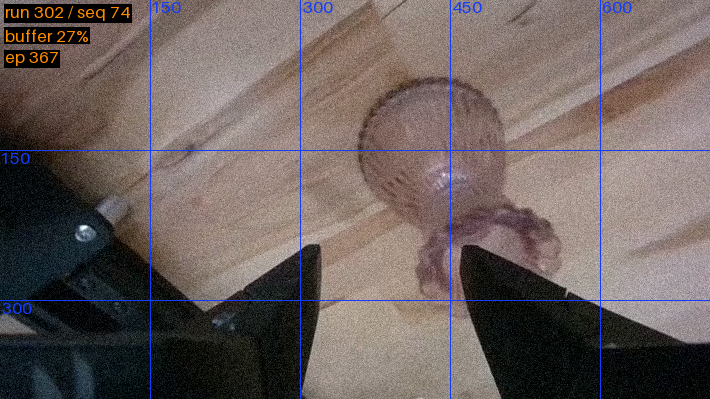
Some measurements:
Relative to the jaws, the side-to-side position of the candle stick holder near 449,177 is 1.0 inches to the right.
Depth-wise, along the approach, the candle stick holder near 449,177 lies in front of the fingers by 1.5 inches.
